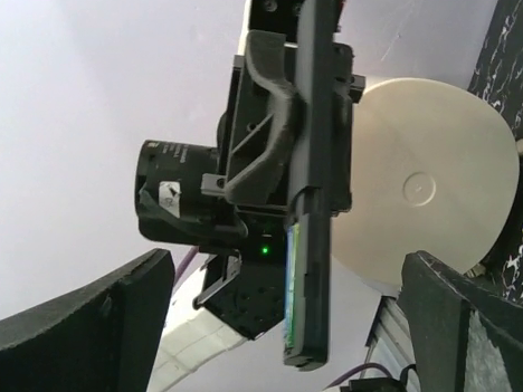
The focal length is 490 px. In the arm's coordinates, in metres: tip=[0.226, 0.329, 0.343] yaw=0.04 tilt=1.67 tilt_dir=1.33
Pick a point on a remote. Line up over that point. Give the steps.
Remote: pixel (314, 287)
Where the gripper would land: (309, 266)
Error right in the image ≈ -0.004 m
Error up in the image ≈ -0.004 m
Image right, in the arm's axes = (cos(yaw), sin(yaw)) = (cos(0.04), sin(0.04)) = (0.999, 0.040)
Image up, in the arm's axes = (-sin(yaw), cos(yaw)) = (-0.040, 0.999)
Move = error right · image right + error up · image up = -0.004 · (0.999, 0.040) + (-0.004) · (-0.040, 0.999) = (-0.004, -0.004) m
Target = tip + move = (0.226, 0.329) + (-0.004, -0.004) = (0.222, 0.325) m
Length of the move = √((-0.004)² + (-0.004)²) = 0.006 m
Lined up before moving (within 0.02 m)? 0.006 < 0.02, so yes
